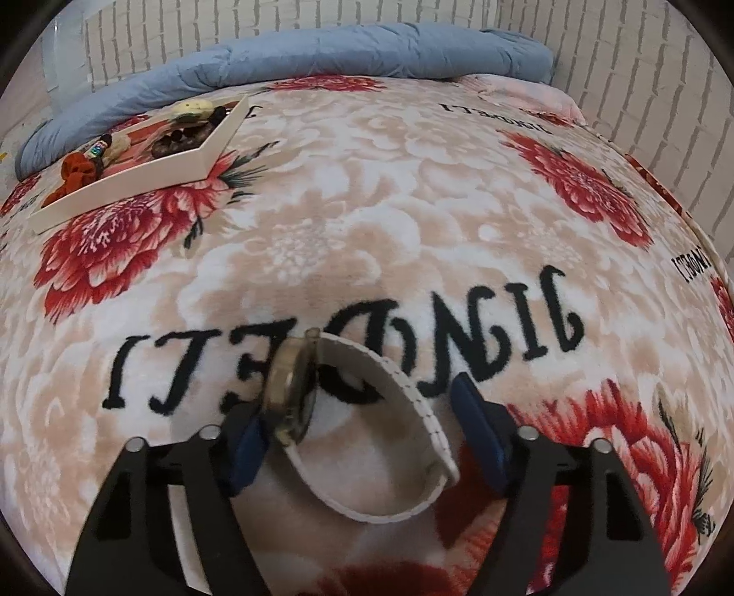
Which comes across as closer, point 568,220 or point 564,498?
point 564,498

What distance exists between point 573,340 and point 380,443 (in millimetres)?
123

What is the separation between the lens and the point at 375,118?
0.314 meters

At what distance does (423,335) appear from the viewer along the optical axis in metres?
0.130

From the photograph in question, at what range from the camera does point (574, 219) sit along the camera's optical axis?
21.7cm

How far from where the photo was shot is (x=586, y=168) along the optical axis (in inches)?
13.59

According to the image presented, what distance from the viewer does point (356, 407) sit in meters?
0.111

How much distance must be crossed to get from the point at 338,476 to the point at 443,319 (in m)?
0.087

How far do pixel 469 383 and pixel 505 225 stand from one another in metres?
0.142

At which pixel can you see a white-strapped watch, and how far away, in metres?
(367,436), 0.104 metres

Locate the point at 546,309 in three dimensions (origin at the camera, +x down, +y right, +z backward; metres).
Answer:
(0.005, 0.106, -0.145)

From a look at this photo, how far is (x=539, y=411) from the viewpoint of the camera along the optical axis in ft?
0.348

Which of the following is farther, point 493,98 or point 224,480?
point 493,98

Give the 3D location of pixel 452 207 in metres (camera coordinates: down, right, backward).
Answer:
(-0.070, 0.063, -0.198)

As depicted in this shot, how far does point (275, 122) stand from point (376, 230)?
0.275 m

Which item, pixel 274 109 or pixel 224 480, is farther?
pixel 274 109

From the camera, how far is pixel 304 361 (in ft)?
0.315

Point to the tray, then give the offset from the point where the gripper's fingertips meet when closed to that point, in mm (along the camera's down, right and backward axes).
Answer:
(138, 184), offset (-156, -236, -69)

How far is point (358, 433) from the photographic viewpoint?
0.341 ft
